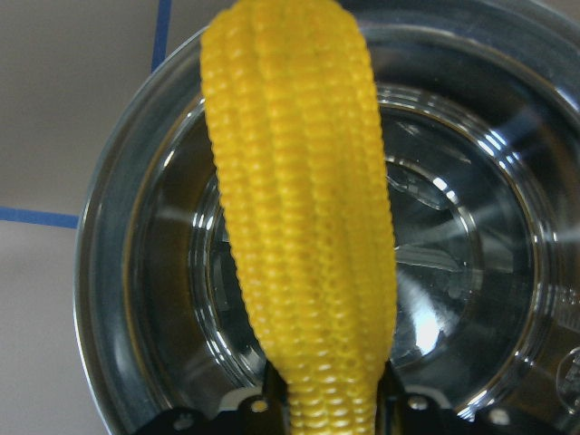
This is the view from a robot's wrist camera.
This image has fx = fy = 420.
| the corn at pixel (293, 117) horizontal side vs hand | left |
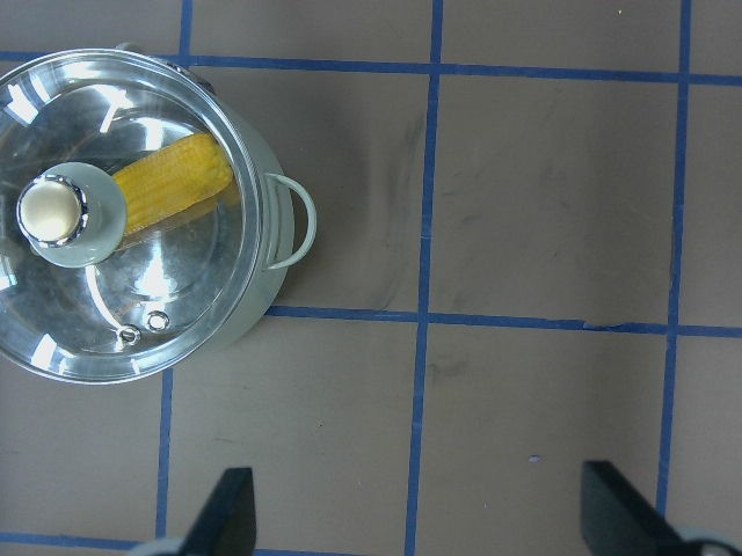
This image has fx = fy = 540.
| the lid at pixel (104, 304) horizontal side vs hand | left |
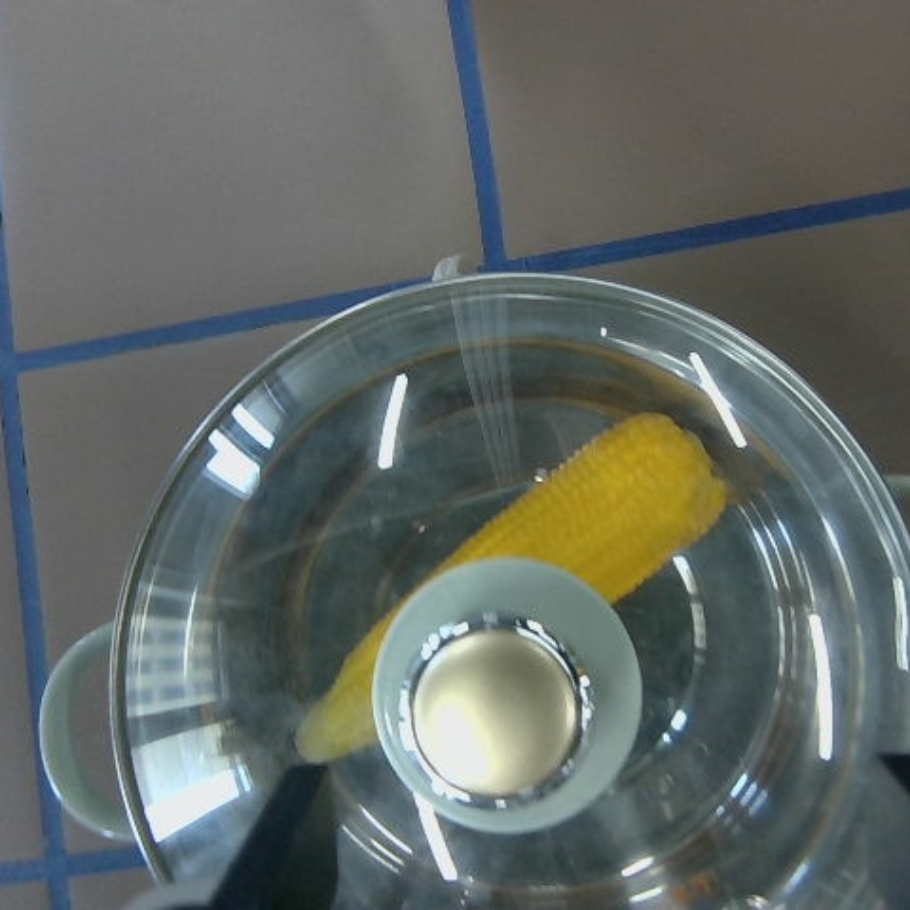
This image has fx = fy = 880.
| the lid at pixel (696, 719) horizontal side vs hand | right |
